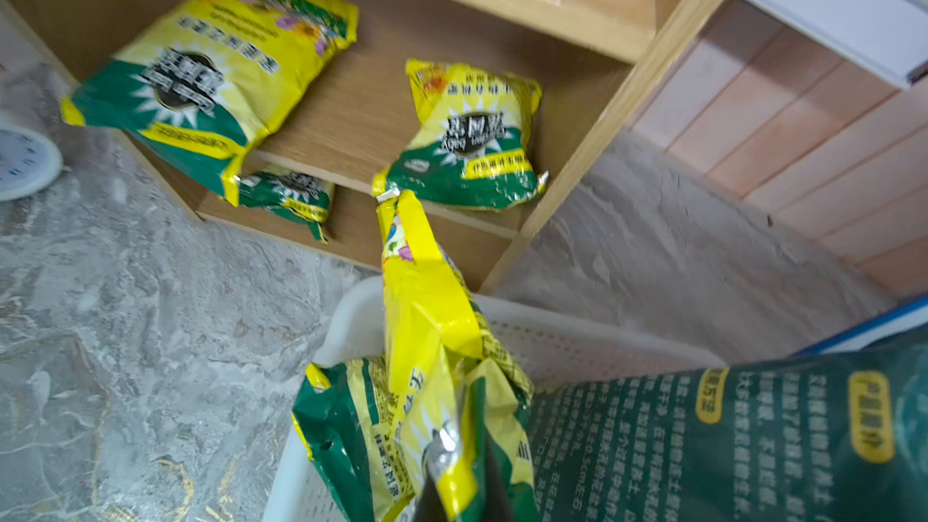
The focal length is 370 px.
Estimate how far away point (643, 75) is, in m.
0.143
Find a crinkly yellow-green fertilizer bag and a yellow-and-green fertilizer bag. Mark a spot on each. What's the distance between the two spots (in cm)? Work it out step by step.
Crinkly yellow-green fertilizer bag: at (202, 86), depth ≈ 23.1 cm
Yellow-and-green fertilizer bag: at (463, 164), depth ≈ 23.1 cm
Difference in the image plane ≈ 16.9 cm
Depth difference = 23.1 − 23.1 = 0.0 cm
Distance = √(difference in the image plane² + depth difference²) = √(16.9² + 0.0²) = 16.9 cm
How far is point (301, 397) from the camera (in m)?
0.235
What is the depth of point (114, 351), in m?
0.335
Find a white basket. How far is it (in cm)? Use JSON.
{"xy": [562, 348], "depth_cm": 33.6}
